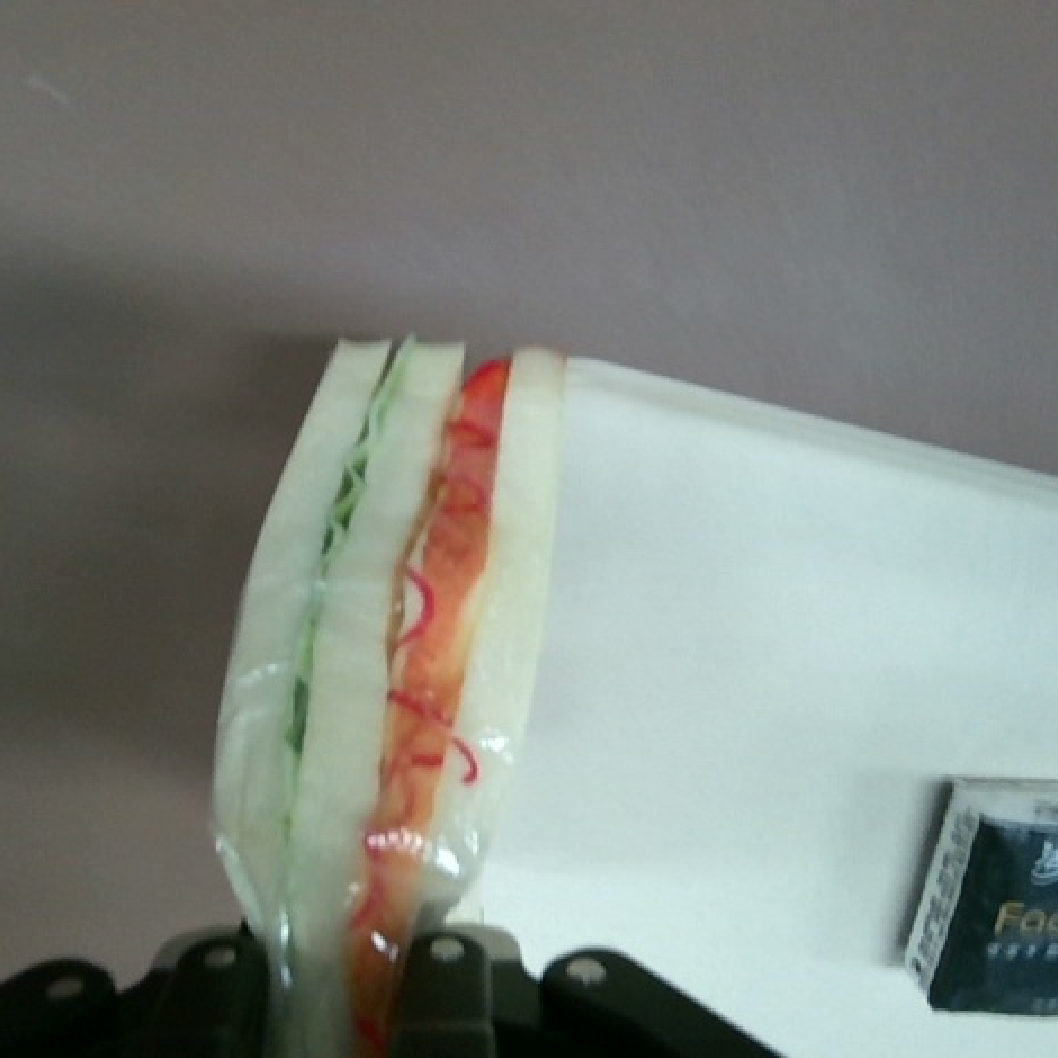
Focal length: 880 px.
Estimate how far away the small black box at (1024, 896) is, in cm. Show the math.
Physical size ≈ 8.2 cm
Endpoints: (991, 1014), (1057, 780)
Size in the image = sqrt((1057 - 991)^2 + (1014 - 780)^2) = 243 px
Depth = focal length * physical size / size in the image = 880 * 8.2 / 243 = 29.7 cm
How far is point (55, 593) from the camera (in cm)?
26.3
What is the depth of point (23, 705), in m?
0.272
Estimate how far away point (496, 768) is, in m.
0.133
